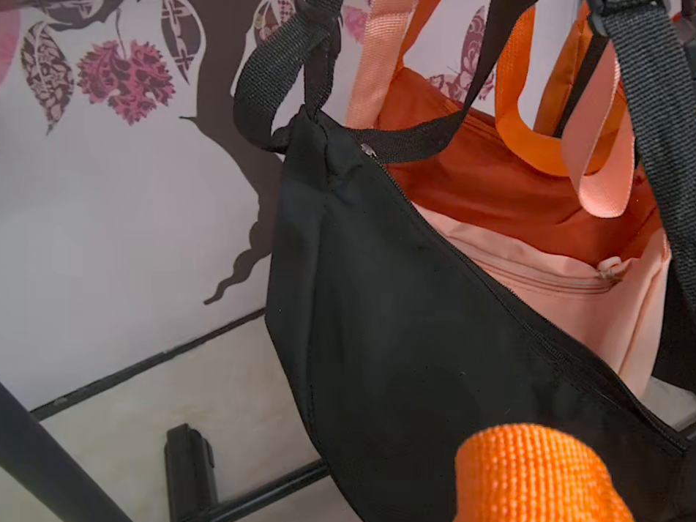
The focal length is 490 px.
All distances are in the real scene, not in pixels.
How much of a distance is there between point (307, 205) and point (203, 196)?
439 millimetres

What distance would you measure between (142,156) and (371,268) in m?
0.44

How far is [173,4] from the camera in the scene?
58.8 centimetres

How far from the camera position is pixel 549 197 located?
35.6 cm

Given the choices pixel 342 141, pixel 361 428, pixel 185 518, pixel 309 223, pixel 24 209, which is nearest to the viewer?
pixel 342 141

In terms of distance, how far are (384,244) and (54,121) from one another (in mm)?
453

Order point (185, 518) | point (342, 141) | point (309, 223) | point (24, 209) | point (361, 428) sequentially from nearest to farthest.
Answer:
point (342, 141), point (309, 223), point (361, 428), point (185, 518), point (24, 209)

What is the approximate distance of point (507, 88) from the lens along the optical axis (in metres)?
0.35

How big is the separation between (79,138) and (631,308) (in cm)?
57.5

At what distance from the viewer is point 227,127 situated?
2.193 ft

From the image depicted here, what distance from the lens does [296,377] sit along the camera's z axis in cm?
32.2

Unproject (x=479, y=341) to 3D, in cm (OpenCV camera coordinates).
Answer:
(7.5, 4.3, 26.8)

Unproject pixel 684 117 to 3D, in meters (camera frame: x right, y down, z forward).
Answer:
(0.106, -0.043, 0.138)

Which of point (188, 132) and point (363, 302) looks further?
point (188, 132)

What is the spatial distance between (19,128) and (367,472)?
0.48 meters

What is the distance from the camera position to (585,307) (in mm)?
292

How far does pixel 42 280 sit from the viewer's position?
64.4 cm

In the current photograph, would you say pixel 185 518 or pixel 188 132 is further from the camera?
pixel 188 132

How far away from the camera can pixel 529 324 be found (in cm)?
25.5

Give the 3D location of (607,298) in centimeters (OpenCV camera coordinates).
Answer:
(16.0, 2.1, 27.7)

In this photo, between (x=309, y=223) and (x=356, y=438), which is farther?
(x=356, y=438)

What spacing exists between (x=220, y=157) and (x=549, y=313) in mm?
495

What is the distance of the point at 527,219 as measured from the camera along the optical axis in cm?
36.1
